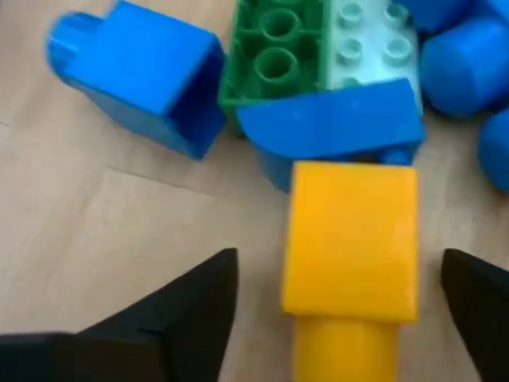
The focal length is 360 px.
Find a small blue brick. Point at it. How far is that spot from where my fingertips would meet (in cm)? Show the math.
Where the fingertips would meet: pixel (343, 263), depth ≈ 10.9 cm
Small blue brick: pixel (352, 124), depth ≈ 9.4 cm
Forward = object depth - fingertip depth = 9.4 - 10.9 = -1.5 cm
Right of the fingertips ≈ 0.1 cm
Down from the fingertips ≈ -3.9 cm
Total distance = √(forward² + right² + down²) = √((-1.5)² + 0.1² + (-3.9)²) = 4.2 cm
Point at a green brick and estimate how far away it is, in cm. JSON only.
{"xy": [275, 68], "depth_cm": 11.8}
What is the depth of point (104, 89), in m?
0.104
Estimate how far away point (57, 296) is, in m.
0.117
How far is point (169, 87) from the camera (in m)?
0.102
